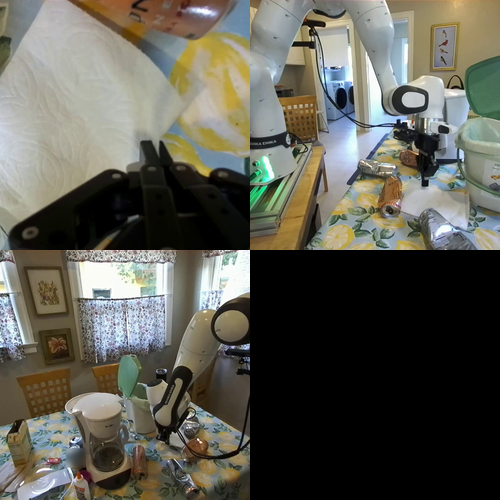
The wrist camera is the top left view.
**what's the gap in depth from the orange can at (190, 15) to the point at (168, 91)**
approx. 47 millimeters

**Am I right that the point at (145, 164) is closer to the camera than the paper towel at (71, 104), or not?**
yep

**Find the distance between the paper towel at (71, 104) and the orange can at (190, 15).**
approx. 101 millimeters

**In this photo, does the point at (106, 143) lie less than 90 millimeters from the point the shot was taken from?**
nope

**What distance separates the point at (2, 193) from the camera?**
approx. 200 millimeters

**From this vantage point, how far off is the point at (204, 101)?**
approx. 184 millimeters

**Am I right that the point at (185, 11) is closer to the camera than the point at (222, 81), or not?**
yep

